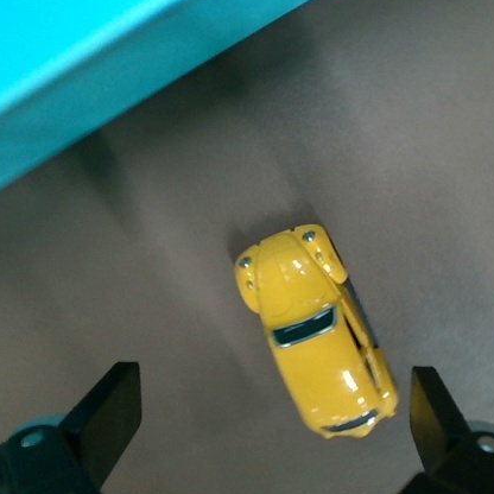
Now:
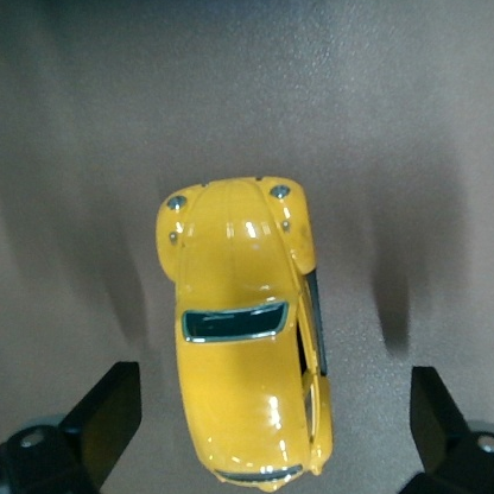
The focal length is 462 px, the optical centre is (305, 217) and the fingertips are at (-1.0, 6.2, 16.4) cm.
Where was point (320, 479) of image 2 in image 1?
[396, 420]
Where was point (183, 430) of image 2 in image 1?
[292, 407]
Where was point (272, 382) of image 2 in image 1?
[340, 360]
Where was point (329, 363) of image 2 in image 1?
[379, 337]
